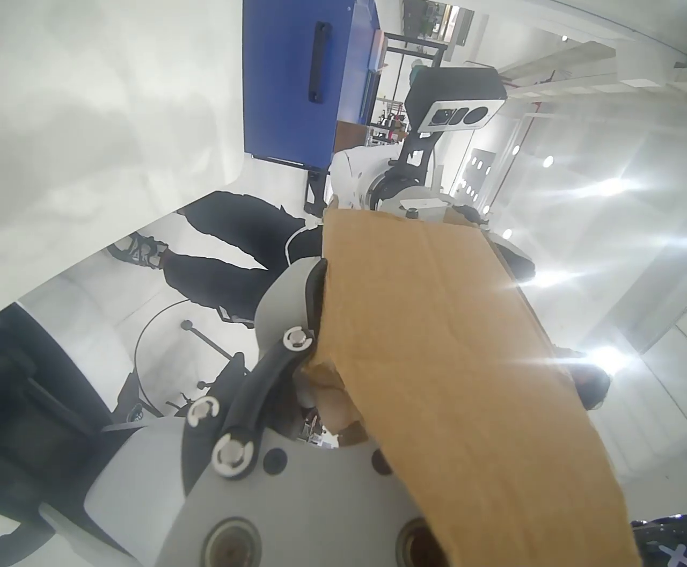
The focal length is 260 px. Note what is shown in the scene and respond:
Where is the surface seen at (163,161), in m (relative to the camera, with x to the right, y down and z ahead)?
(-0.225, -0.163, 0.330)

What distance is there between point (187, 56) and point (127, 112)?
0.125 meters

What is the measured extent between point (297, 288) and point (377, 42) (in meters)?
1.150

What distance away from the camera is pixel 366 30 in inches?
25.89

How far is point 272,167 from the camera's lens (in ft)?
7.322

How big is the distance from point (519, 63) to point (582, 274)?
4.879 m

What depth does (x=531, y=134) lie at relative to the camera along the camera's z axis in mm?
5493

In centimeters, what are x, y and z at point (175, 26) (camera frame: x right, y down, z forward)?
(-19.0, -31.0, 28.0)

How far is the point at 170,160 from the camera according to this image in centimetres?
33.9

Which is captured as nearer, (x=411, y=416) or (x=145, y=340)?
(x=411, y=416)

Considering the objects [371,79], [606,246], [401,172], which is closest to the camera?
[401,172]

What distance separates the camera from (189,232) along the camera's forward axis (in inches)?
53.68

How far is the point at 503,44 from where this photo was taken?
5.121 m

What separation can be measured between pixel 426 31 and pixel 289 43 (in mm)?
7312

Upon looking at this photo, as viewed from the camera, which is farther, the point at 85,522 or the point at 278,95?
the point at 278,95

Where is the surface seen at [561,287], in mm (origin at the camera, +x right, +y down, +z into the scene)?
(3895, 61, 4200)

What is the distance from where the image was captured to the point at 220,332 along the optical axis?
2009 mm

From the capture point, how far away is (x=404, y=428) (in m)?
0.066

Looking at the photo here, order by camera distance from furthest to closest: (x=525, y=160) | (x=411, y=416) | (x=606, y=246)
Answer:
(x=525, y=160) > (x=606, y=246) > (x=411, y=416)

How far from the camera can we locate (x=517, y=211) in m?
5.458

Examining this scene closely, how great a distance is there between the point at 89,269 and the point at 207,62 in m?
0.946

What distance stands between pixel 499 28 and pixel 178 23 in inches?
311.36

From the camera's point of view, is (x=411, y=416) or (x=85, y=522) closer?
(x=411, y=416)
